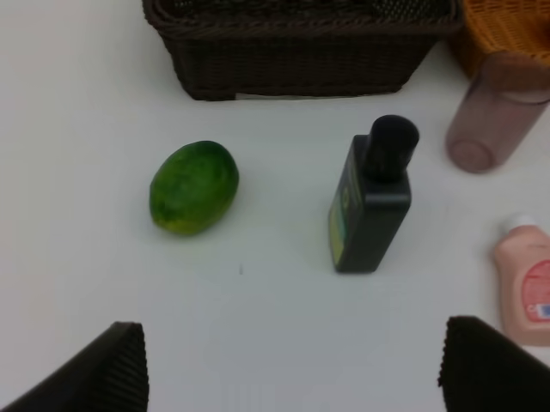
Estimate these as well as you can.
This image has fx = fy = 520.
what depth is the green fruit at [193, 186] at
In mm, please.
388
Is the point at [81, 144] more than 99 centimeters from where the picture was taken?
no
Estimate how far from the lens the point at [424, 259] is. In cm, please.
45.3
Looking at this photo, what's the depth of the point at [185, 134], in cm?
50.0
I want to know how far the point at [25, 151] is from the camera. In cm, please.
46.7
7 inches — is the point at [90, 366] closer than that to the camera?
yes
